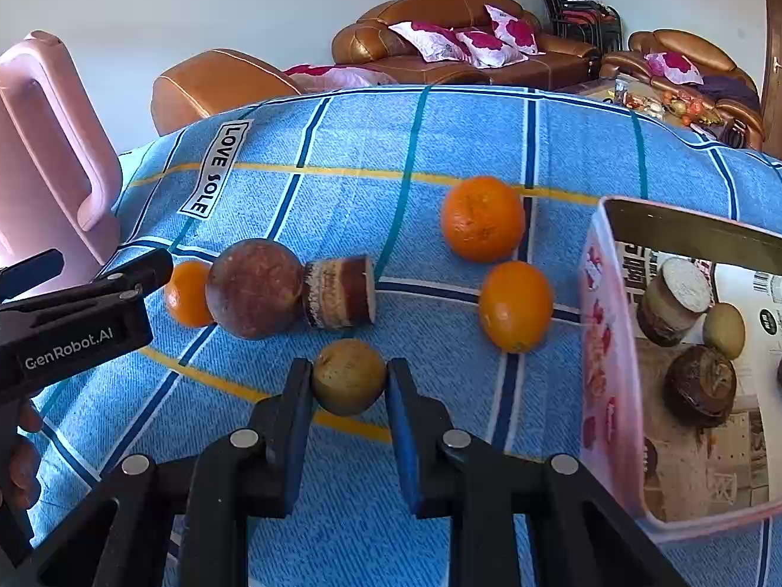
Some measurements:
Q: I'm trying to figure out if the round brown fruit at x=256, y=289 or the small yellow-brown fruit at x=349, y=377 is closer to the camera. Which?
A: the small yellow-brown fruit
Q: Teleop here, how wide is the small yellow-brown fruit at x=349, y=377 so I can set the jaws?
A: ~2.3cm
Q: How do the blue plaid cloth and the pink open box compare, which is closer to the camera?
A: the pink open box
